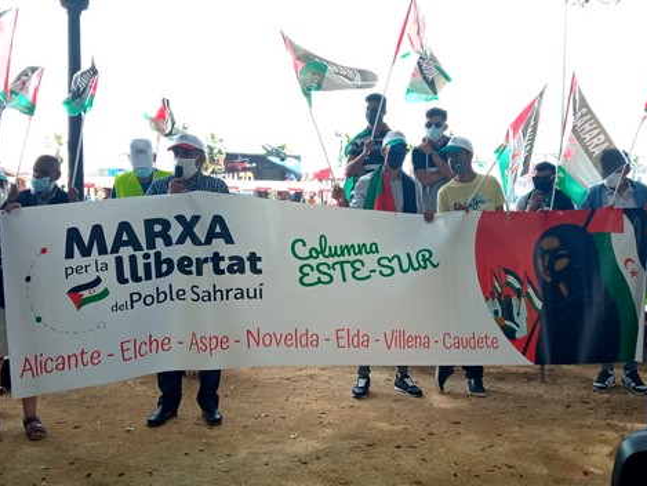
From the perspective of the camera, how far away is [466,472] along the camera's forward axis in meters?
4.25

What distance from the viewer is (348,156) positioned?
6.91m

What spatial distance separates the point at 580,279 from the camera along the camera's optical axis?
5423 millimetres

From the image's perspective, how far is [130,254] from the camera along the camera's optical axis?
4737 millimetres

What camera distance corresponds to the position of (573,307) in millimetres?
5398

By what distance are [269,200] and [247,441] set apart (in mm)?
1565

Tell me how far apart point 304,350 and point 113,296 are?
49.6 inches

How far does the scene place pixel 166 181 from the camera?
17.2 ft

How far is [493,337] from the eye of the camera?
5245 mm

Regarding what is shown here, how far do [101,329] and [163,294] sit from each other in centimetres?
43

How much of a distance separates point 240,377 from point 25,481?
2518 millimetres

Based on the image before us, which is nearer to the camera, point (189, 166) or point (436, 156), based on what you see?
point (189, 166)

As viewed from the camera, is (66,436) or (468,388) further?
(468,388)

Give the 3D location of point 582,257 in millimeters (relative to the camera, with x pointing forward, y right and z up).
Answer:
(5426, 1912, -107)

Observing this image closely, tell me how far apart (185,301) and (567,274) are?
8.97ft

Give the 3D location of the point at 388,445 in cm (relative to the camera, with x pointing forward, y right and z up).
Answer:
(472, 41, -128)

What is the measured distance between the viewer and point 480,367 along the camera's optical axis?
5989 millimetres

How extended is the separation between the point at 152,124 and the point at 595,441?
5.17 meters

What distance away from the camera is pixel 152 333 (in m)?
4.77

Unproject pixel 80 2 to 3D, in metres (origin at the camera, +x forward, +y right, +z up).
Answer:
(6.88, -2.20, 2.19)

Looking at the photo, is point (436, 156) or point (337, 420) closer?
point (337, 420)
